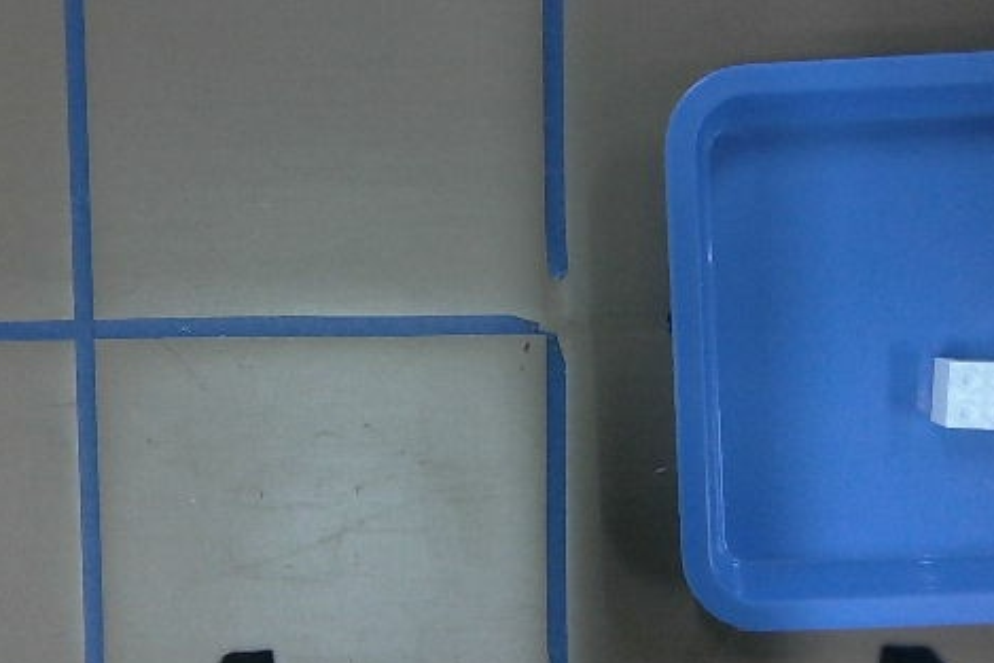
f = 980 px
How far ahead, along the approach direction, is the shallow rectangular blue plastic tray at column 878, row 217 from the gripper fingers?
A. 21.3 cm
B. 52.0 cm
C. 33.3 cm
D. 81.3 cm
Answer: C
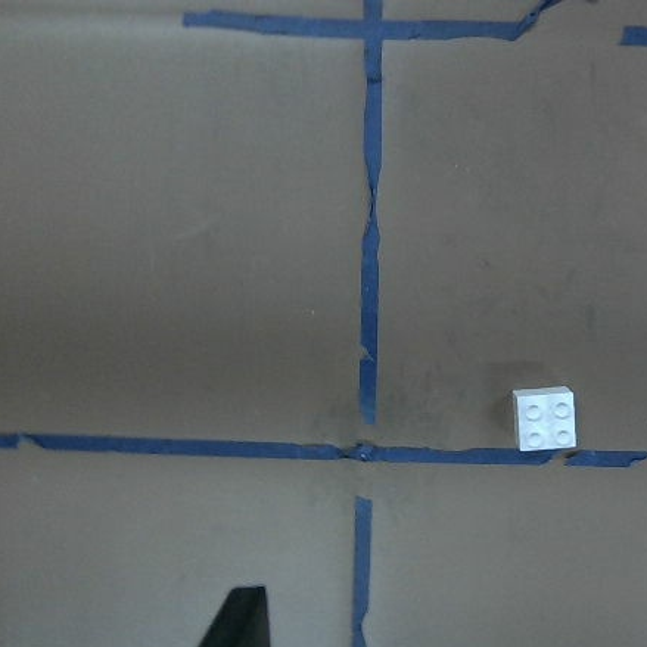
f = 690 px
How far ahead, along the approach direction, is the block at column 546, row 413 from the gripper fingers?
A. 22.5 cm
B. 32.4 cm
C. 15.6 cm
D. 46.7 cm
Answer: A
